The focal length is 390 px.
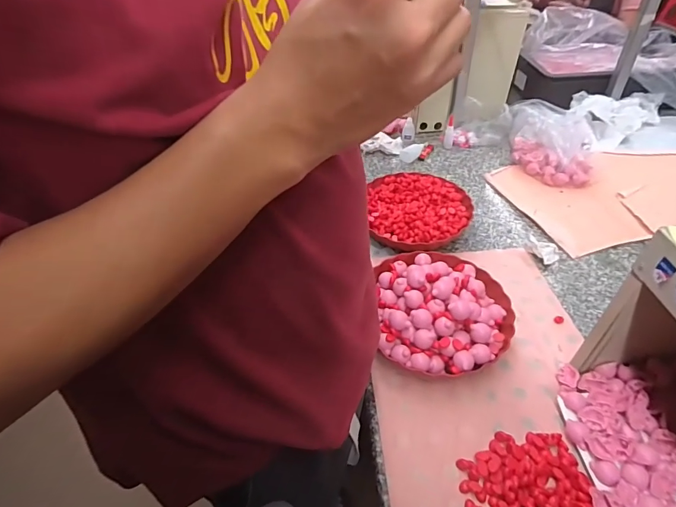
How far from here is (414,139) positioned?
1.12m

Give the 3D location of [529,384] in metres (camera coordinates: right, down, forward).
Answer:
(0.281, 0.193, 0.568)

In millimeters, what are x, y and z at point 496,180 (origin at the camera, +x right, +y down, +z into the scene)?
(389, -178, 951)

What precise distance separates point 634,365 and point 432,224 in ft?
1.26

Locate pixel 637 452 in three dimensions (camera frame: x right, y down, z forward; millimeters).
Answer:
(362, 241, 467)

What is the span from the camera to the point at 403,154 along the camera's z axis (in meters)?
1.03

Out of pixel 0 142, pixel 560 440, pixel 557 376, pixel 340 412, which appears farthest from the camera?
pixel 557 376

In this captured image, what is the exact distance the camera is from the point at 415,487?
0.49m

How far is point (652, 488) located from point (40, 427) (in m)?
0.69

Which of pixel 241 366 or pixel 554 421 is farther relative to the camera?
pixel 554 421

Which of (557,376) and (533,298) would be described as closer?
(557,376)

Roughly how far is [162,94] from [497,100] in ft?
3.70

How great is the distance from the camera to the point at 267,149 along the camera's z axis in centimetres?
19.9

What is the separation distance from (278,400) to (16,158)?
27.0cm

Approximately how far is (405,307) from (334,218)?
351 millimetres

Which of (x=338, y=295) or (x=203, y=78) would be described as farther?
(x=338, y=295)

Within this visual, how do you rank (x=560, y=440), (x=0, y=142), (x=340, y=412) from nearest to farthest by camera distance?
(x=0, y=142)
(x=340, y=412)
(x=560, y=440)

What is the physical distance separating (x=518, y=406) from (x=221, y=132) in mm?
546

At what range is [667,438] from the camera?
18.71 inches

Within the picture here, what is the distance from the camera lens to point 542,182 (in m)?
0.93

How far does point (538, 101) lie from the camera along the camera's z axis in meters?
1.05

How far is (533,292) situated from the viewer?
27.65 inches

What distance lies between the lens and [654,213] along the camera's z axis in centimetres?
83.8
